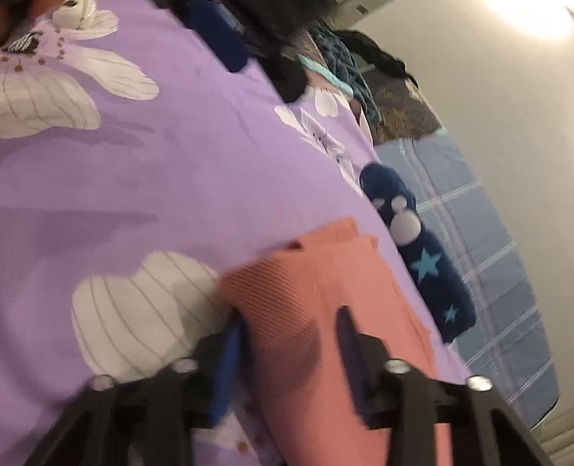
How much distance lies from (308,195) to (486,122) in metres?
1.375

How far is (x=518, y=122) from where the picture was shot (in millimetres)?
976

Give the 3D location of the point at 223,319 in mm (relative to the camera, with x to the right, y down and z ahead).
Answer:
(-25, 35, 109)

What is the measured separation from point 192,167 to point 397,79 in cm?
137.4

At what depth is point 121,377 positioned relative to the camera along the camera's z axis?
0.216ft

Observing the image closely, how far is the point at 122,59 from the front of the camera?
0.136m

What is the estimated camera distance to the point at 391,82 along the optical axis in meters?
1.161

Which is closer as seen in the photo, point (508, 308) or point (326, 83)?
point (326, 83)

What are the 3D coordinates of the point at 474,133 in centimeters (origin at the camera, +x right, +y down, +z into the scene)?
(91.0, -49.4, 109.7)

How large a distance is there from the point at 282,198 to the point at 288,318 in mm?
105

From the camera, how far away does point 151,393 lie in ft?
0.204

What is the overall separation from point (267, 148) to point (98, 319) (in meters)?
0.193

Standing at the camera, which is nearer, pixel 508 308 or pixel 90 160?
pixel 90 160

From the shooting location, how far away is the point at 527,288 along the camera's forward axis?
86.5 centimetres

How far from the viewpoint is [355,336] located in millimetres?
99

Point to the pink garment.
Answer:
[326, 262]

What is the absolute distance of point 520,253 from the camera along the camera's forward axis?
96.0 cm
